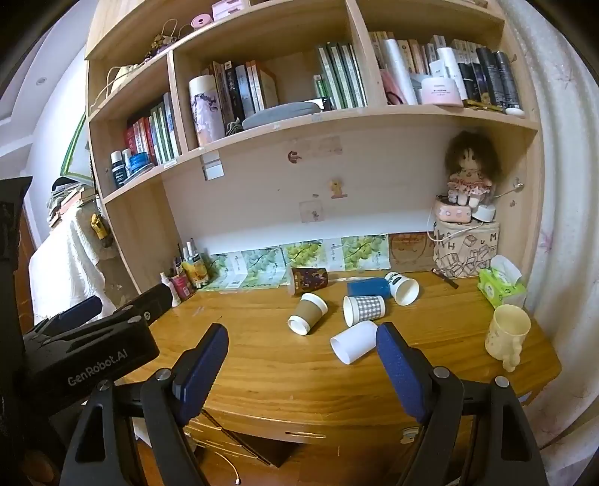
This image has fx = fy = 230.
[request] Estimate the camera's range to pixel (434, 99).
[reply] 10.6 inches
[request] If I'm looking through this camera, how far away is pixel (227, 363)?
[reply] 18.7 inches
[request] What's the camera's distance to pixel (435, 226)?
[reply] 24.0 inches
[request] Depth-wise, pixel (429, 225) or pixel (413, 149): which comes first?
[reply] pixel (413, 149)
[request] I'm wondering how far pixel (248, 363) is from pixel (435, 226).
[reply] 24.9 inches
